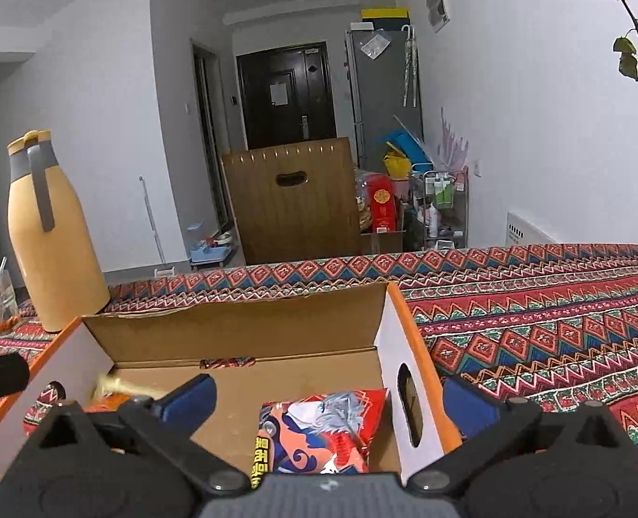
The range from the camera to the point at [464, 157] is 68 inches.
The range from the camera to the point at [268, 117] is 169 inches.
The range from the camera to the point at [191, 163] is 112 inches.
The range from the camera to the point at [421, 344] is 8 inches.
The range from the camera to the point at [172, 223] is 101 inches.
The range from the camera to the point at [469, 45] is 53 inches.
